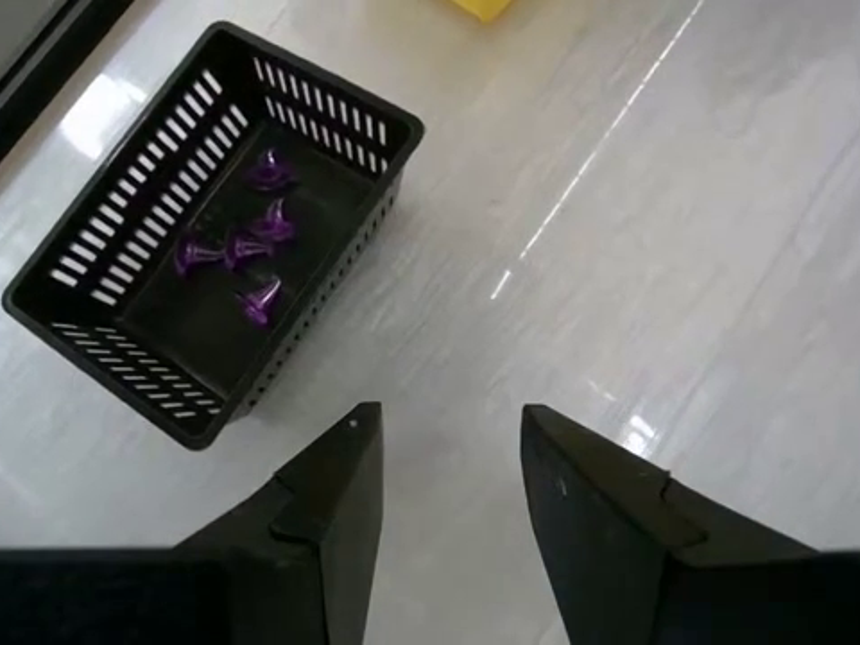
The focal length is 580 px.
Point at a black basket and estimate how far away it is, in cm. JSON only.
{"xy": [151, 328], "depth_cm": 27.9}
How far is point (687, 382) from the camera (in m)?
0.248
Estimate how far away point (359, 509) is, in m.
0.077
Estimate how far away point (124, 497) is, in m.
0.267
